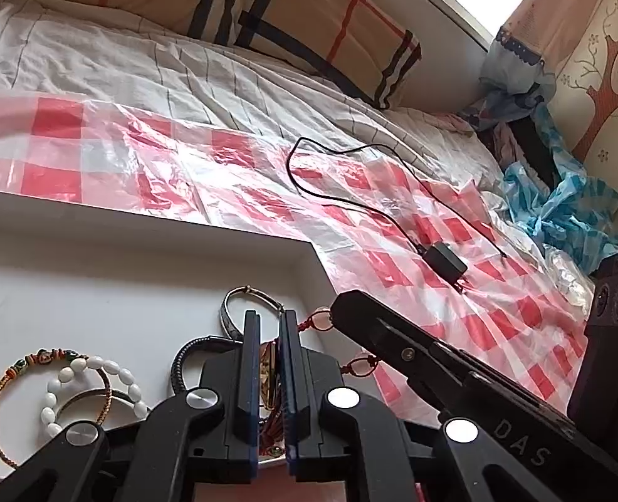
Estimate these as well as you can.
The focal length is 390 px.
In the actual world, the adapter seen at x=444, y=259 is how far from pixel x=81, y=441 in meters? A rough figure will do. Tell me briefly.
Roughly 0.57 m in a straight line.
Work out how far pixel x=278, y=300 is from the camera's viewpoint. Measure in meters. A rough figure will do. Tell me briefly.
Close to 0.33 m.
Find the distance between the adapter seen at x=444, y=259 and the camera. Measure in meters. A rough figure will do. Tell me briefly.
Roughly 0.57 m from the viewpoint.
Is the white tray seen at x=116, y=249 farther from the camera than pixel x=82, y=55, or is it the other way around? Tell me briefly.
The farther one is pixel x=82, y=55.
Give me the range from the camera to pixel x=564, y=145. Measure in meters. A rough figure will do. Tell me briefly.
1.23 m.
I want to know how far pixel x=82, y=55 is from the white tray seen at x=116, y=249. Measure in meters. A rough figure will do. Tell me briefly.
Estimated: 0.42 m.
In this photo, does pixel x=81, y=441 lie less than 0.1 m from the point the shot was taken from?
Yes.
